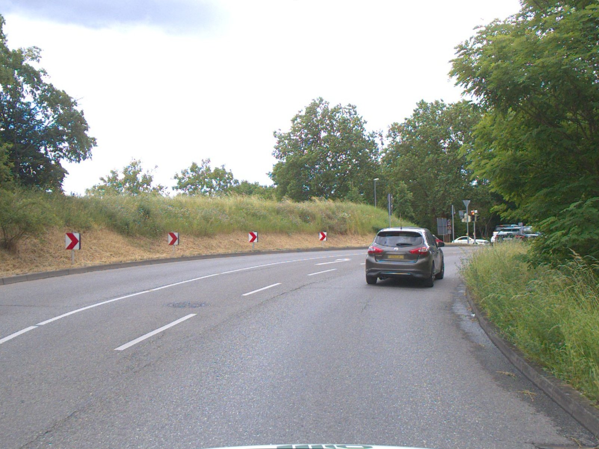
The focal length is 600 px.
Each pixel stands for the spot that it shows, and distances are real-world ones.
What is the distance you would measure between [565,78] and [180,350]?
5.73 m

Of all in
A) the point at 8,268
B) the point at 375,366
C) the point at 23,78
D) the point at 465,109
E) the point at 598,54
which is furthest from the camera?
the point at 23,78

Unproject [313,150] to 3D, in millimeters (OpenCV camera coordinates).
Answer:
(1685, -8459, 72535)

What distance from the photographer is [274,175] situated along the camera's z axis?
7620 cm

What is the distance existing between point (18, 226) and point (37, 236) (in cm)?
232

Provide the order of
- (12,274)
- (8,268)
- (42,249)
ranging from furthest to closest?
1. (42,249)
2. (8,268)
3. (12,274)

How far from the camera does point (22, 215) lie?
59.2ft

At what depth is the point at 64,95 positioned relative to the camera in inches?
1041

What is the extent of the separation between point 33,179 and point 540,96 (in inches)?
897

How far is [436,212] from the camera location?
7958cm

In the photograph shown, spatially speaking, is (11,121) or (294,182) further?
(294,182)

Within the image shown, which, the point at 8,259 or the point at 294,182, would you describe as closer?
the point at 8,259

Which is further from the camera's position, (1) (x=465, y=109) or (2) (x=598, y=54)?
(1) (x=465, y=109)

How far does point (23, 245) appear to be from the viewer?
19384mm

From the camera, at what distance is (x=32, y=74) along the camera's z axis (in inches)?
986

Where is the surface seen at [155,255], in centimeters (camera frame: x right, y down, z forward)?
(-608, 125, 2554)

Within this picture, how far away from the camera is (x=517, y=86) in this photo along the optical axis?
8.02m

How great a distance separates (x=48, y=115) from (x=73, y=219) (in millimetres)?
6040

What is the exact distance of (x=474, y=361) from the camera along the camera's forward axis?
276 inches

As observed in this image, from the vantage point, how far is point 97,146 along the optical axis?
27.7 m

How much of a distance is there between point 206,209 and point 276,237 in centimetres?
474

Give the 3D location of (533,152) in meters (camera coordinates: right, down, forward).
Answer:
(3.37, -1.00, 8.75)

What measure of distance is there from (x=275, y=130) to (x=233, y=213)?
38.3 metres
